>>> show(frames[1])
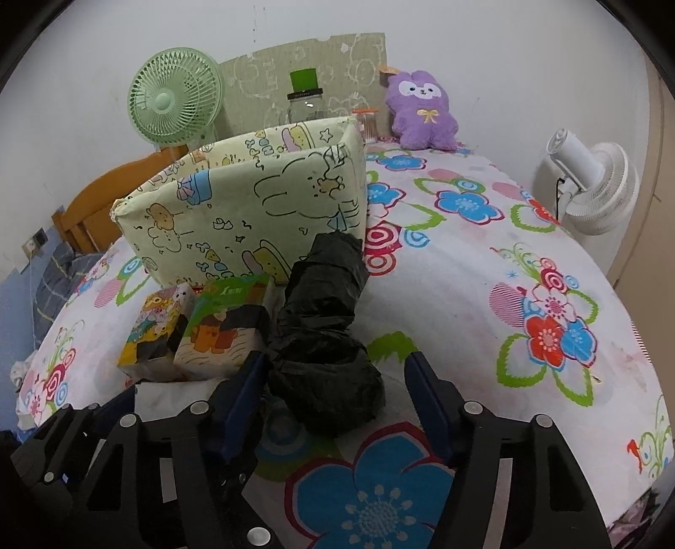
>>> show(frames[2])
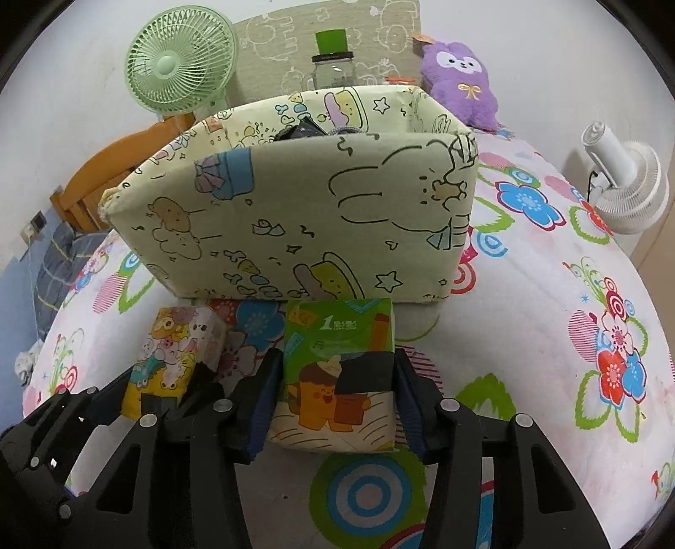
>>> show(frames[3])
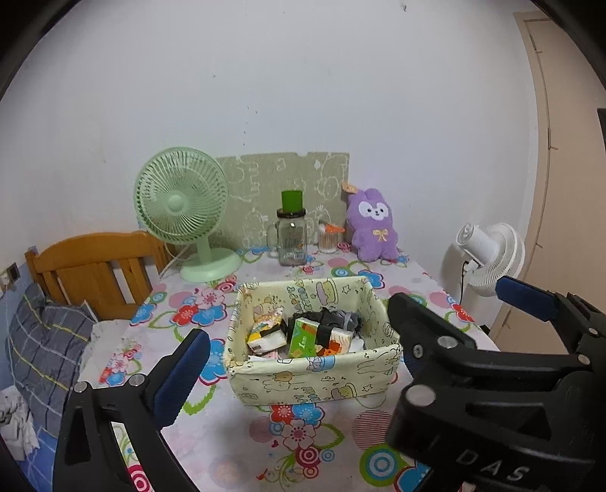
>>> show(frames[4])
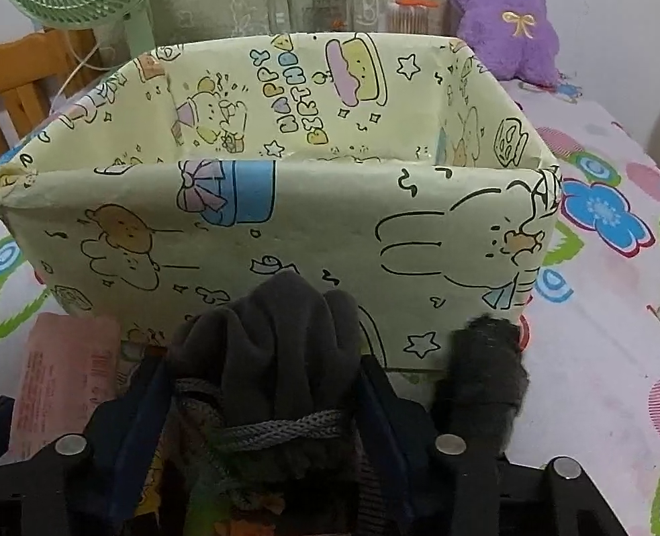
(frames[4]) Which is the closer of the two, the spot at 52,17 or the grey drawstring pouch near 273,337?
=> Looking at the spot at 52,17 and the grey drawstring pouch near 273,337, what sits nearer the lens is the grey drawstring pouch near 273,337.
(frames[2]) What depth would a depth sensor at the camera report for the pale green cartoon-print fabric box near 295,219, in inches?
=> The z-distance from the camera to the pale green cartoon-print fabric box near 295,219 is 4.1 in.
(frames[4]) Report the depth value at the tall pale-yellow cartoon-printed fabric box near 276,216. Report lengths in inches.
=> The range from the camera to the tall pale-yellow cartoon-printed fabric box near 276,216 is 4.4 in.
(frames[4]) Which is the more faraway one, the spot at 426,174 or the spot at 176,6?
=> Between the spot at 426,174 and the spot at 176,6, the greater distance from the camera belongs to the spot at 176,6.
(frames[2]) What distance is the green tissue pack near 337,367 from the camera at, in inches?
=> From the lens, the green tissue pack near 337,367 is about 4.1 in away.
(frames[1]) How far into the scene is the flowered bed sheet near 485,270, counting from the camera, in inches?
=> The scene depth at the flowered bed sheet near 485,270 is 7.0 in.
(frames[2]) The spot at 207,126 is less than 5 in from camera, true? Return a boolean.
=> False
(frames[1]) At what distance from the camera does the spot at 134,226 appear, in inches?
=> The camera is separated from the spot at 134,226 by 6.1 in.
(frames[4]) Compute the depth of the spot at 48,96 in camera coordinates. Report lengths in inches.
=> From the lens, the spot at 48,96 is about 22.9 in away.
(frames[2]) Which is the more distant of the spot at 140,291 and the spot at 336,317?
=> Between the spot at 140,291 and the spot at 336,317, the one lying at greater depth is the spot at 140,291.
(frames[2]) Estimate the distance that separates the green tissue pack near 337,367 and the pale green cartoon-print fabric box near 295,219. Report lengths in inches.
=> Taking depth into account, the green tissue pack near 337,367 and the pale green cartoon-print fabric box near 295,219 are 2.5 in apart.
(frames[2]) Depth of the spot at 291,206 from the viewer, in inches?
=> In camera coordinates, the spot at 291,206 has a depth of 3.9 in.
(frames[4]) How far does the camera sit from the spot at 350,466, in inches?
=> The distance from the camera to the spot at 350,466 is 4.8 in.
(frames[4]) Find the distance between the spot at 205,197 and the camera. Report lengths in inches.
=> Seen from the camera, the spot at 205,197 lies at a depth of 4.3 in.
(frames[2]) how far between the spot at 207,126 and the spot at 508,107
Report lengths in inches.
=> The real-world distance between the spot at 207,126 and the spot at 508,107 is approximately 25.2 in.
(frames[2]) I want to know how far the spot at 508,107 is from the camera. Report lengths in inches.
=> The spot at 508,107 has a depth from the camera of 15.8 in.
